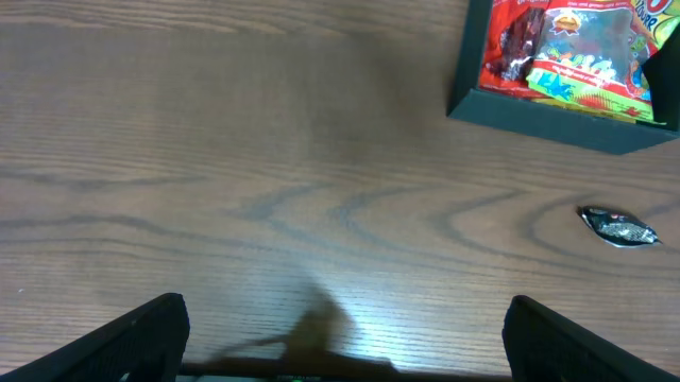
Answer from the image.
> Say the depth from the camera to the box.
Somewhere near 35.1 cm.
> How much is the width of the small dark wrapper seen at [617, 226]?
Close to 3.7 cm.
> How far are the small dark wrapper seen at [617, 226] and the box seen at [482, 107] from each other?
Close to 20.3 cm.
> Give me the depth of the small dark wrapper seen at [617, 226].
I'd say 37.5 cm.
